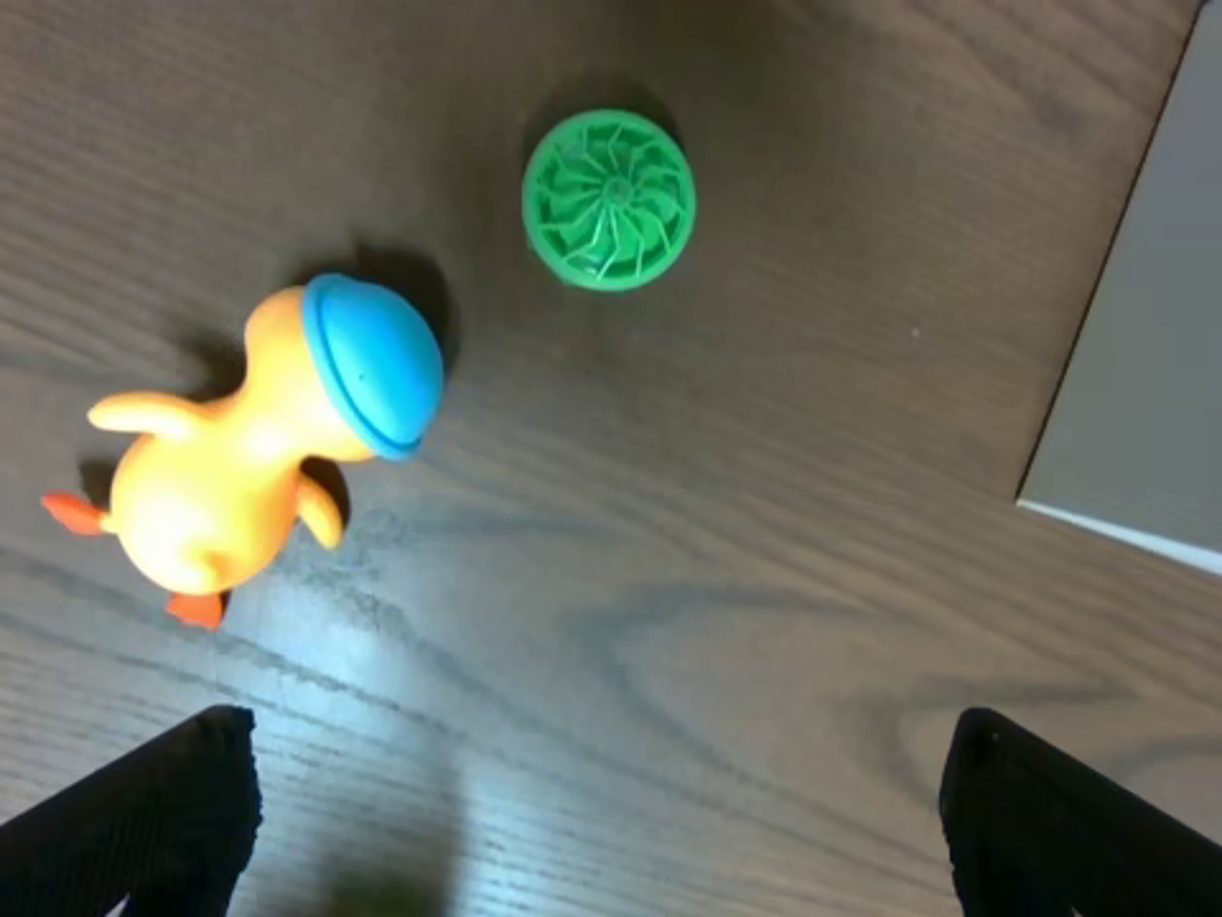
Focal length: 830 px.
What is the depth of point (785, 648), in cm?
29.4
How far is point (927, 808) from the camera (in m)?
0.311
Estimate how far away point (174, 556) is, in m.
0.217
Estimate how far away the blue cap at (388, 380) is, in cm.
22.1
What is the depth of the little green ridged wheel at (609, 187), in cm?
23.6
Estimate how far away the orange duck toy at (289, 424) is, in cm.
22.2
